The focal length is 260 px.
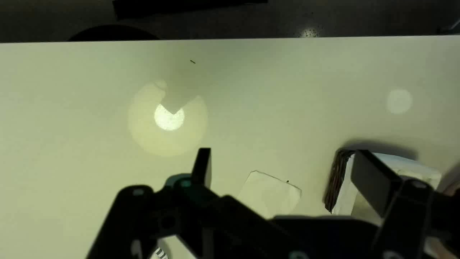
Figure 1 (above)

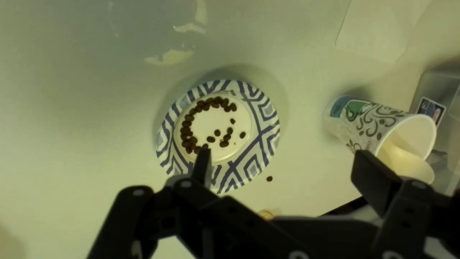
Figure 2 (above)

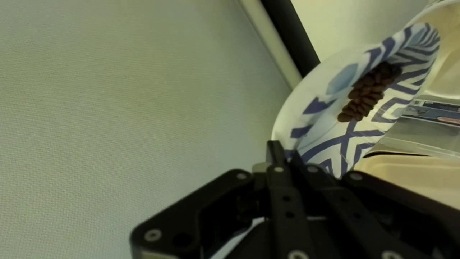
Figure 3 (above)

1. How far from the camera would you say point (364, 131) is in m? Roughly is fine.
0.21 m
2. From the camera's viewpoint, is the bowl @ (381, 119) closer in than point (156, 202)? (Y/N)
Y
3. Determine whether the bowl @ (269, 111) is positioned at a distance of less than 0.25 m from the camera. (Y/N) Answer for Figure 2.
N
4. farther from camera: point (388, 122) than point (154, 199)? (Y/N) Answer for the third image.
N
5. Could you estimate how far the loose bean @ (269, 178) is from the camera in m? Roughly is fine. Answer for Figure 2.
0.41 m
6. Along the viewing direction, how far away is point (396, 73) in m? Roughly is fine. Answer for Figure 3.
0.18 m
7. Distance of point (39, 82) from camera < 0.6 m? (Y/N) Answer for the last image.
Y
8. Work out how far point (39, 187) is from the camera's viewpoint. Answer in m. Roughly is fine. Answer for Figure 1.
0.44 m
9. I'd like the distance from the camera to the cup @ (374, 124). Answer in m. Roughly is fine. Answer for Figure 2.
0.30 m
